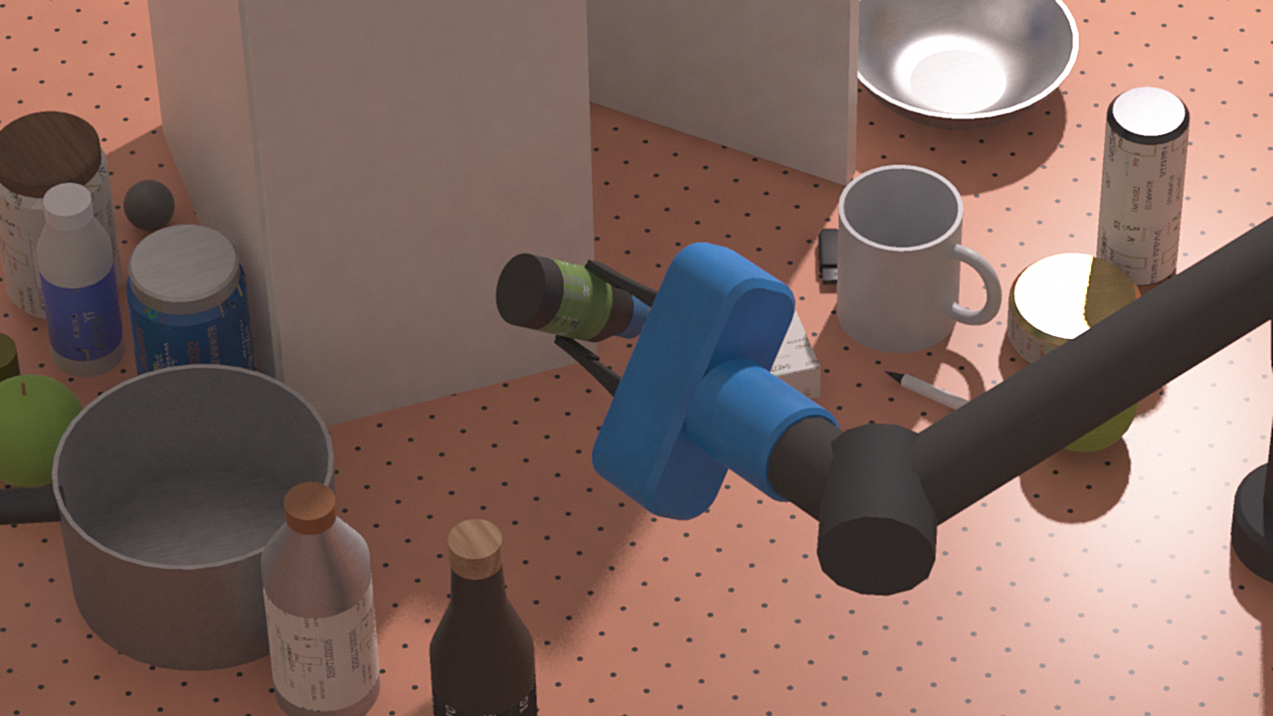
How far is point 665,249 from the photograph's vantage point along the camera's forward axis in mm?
3129

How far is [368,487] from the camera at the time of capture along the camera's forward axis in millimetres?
2983

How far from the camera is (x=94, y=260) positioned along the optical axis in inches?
117.71

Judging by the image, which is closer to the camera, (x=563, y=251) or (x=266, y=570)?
(x=266, y=570)

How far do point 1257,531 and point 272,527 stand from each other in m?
0.607

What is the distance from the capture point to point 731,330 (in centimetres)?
271.6

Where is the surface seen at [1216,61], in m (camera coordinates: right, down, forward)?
(0.397, -0.203, 3.249)

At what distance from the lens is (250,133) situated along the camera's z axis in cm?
284.4

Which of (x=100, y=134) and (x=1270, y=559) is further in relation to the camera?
(x=100, y=134)

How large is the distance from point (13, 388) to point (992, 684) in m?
0.635

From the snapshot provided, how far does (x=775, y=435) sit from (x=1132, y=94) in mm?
484

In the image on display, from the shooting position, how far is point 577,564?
2.934 m

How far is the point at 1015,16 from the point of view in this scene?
3.255m

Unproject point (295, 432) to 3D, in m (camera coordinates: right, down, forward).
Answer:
(-0.210, 0.046, 2.931)

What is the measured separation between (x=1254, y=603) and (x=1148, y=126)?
318 millimetres

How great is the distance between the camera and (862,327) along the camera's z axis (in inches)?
120.19

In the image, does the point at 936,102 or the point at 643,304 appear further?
the point at 936,102

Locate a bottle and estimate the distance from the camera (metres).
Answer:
(79, 285), 2.996 metres
